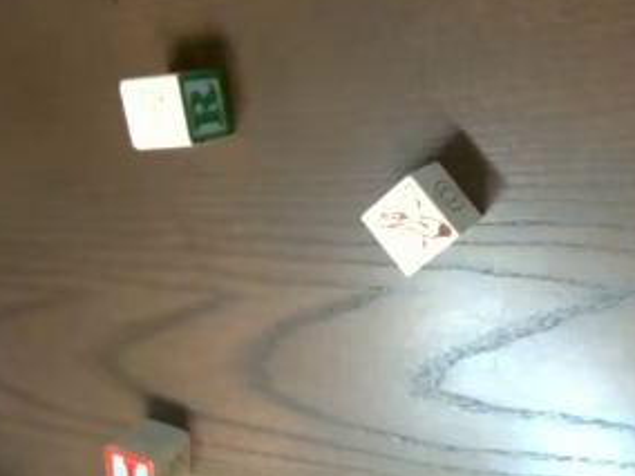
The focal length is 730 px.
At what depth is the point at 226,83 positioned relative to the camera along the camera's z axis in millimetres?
339

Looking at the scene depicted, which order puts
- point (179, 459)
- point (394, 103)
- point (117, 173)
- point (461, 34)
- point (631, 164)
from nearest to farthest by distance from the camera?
1. point (631, 164)
2. point (461, 34)
3. point (394, 103)
4. point (117, 173)
5. point (179, 459)

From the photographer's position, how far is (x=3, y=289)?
1.487ft

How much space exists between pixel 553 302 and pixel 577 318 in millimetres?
12

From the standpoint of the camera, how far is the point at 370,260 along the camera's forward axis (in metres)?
0.327

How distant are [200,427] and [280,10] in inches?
8.81

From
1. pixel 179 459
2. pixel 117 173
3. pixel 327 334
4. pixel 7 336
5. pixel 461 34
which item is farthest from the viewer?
pixel 7 336

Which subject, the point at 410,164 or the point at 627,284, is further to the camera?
the point at 410,164

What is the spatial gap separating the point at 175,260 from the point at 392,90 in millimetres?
149

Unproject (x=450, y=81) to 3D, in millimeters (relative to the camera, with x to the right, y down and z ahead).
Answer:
(53, -62, 286)

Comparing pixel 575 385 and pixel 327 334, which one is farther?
pixel 327 334

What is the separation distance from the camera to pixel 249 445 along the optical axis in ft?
1.298

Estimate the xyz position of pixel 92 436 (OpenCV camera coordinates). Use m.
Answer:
(-0.128, 0.117, 0.454)

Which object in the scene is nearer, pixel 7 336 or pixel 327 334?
pixel 327 334

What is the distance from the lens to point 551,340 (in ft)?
0.962

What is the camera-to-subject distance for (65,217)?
1.352 feet

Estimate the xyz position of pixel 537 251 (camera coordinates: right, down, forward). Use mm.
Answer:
(90, 5, 286)

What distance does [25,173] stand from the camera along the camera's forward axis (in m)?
0.417

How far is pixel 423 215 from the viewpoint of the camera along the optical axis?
0.898 feet

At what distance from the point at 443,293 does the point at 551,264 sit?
51mm

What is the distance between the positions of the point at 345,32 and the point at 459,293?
4.65 inches

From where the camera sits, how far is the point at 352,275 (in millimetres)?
334

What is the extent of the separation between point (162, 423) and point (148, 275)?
0.285ft
